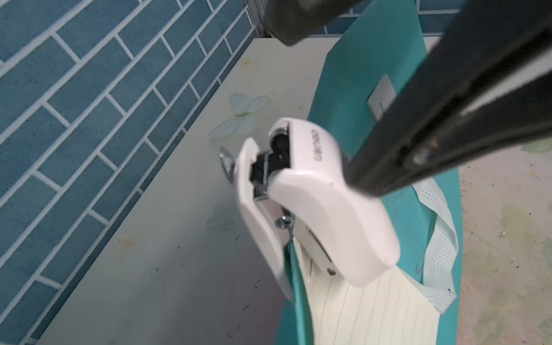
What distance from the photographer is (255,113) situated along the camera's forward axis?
1.735ft

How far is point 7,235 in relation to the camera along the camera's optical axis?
0.39m

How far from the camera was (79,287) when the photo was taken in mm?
441

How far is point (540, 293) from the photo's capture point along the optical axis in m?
0.25

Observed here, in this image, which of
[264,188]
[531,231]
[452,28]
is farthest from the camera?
[531,231]

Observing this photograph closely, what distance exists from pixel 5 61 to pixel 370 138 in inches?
16.98

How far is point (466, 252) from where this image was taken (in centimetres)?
29.0

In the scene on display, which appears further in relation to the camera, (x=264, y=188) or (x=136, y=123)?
(x=136, y=123)

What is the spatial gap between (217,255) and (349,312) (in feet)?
0.96

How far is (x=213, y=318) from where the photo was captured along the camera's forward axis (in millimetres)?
347

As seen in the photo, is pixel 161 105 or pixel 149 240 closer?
pixel 149 240

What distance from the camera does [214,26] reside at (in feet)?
2.00

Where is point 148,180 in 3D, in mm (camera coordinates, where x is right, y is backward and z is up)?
(-205, -535, -14)

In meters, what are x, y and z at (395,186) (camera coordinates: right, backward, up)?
(0.038, -0.092, -0.004)

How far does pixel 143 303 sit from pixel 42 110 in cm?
24.5

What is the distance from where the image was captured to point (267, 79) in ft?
1.88

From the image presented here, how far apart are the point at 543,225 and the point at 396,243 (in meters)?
0.29

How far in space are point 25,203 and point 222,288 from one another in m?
0.25

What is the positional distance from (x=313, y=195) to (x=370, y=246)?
0.085ft

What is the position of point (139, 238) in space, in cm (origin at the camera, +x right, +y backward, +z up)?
(-18.5, -45.3, -8.6)

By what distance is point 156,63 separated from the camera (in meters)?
0.52

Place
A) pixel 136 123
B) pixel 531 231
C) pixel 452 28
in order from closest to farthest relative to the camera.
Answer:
pixel 452 28
pixel 531 231
pixel 136 123

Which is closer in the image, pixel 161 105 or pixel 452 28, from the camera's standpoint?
pixel 452 28
